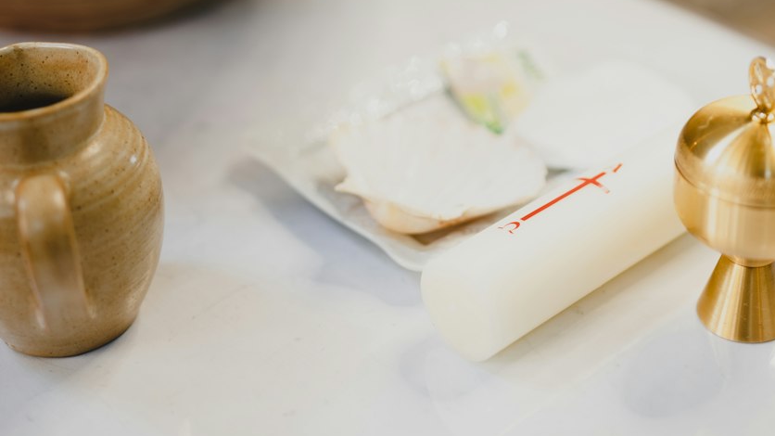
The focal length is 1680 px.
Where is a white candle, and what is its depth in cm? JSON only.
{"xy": [552, 250], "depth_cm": 84.9}
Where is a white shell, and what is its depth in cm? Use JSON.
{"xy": [433, 169], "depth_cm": 95.2}
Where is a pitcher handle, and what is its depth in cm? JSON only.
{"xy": [50, 249], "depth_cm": 77.3}
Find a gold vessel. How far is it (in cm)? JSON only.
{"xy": [755, 198], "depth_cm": 78.5}
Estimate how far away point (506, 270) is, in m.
0.830
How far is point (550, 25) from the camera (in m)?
1.164
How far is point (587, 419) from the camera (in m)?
0.823
